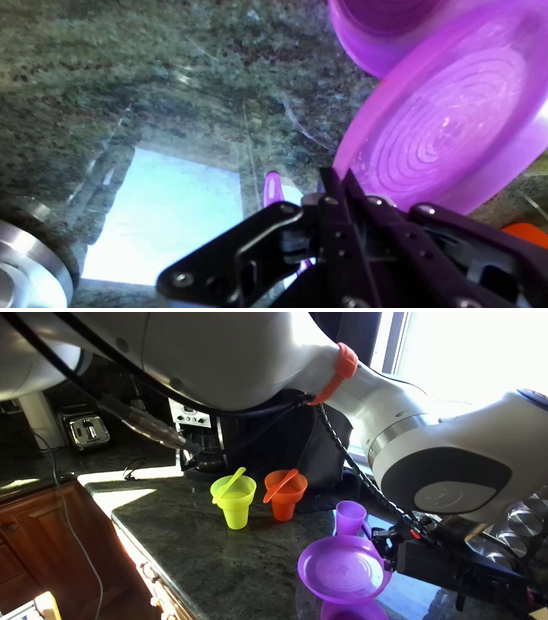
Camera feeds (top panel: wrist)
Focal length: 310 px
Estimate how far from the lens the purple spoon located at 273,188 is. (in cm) 27.4 cm
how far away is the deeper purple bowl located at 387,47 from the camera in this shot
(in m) 0.214 m
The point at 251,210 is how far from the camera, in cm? 28.6 cm
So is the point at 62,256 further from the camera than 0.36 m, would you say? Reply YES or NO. NO
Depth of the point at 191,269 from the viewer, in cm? 8.9 cm
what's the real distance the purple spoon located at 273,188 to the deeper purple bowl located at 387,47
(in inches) 5.6 in
